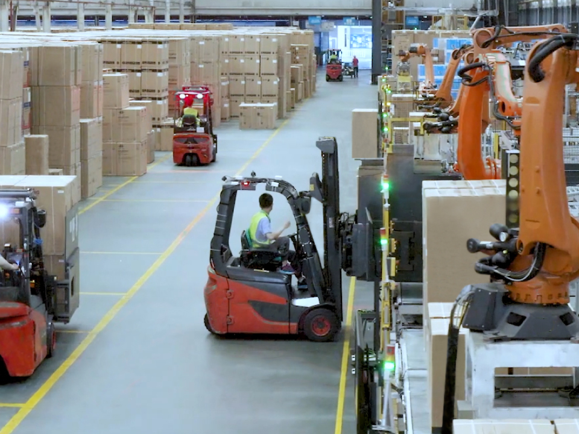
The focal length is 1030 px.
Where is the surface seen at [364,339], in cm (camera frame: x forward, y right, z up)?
(993, 72, -117)

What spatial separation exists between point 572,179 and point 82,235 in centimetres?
840

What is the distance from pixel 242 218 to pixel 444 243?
13207mm

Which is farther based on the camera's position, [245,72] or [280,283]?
[245,72]

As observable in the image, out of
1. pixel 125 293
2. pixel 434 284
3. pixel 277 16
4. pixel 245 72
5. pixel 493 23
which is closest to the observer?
pixel 434 284

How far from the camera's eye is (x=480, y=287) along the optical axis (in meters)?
4.99

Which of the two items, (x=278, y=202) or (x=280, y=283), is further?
(x=278, y=202)

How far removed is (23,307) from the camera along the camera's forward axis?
33.5 ft

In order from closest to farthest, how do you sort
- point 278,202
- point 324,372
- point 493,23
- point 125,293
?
point 324,372, point 125,293, point 278,202, point 493,23

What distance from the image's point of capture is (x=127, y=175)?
24575 mm

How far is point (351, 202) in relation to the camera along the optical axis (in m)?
21.2

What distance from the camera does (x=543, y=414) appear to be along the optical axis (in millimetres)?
4884

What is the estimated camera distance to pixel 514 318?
16.2 ft

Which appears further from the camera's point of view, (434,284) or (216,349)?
(216,349)

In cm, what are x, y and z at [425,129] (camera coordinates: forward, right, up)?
(1070, 140, 90)

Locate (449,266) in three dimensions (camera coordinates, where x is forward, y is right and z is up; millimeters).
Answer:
(6314, 976, -303)

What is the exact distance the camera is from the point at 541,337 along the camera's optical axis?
486 centimetres

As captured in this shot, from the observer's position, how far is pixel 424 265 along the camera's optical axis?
21.3ft

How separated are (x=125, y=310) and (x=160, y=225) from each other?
5.66 meters

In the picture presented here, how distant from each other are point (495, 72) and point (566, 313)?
4.44 metres

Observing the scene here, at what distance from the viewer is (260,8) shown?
59046 millimetres

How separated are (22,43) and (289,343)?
407 inches

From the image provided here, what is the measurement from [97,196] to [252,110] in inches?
547
